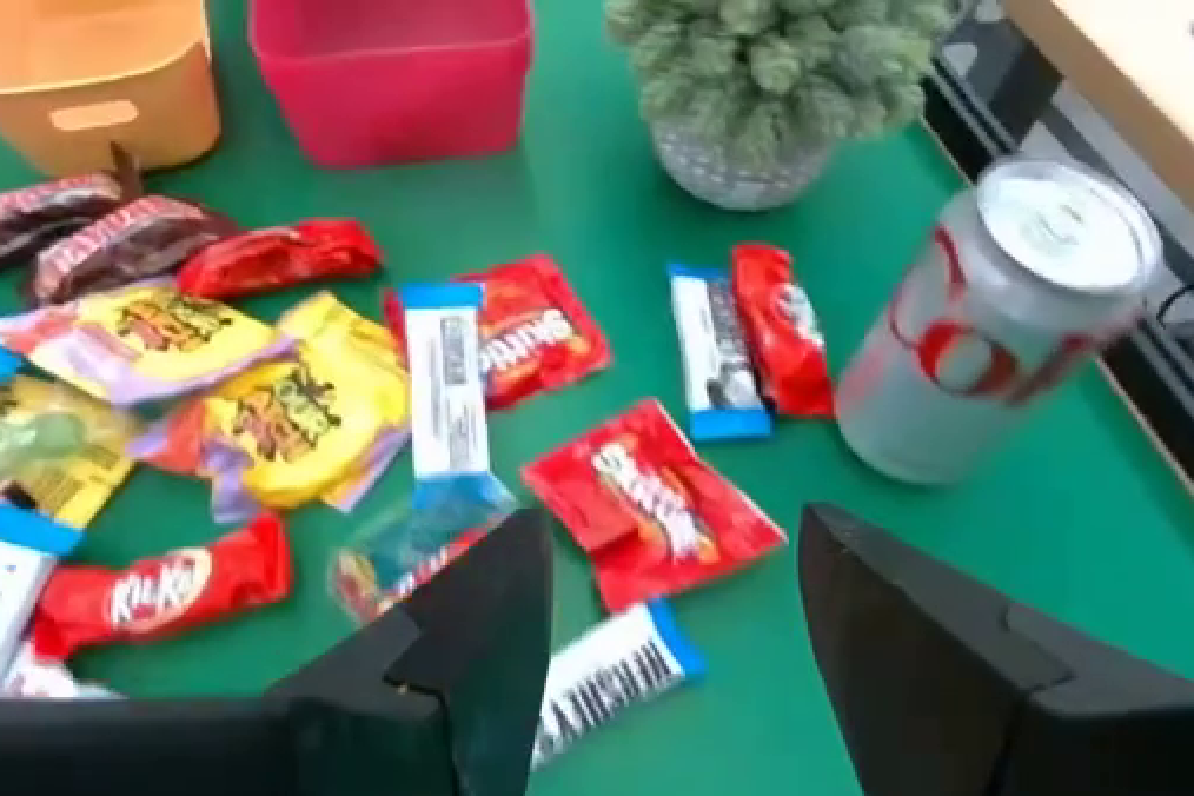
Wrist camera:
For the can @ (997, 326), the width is 6.1 centimeters.
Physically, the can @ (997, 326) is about 12.7 centimeters in length.
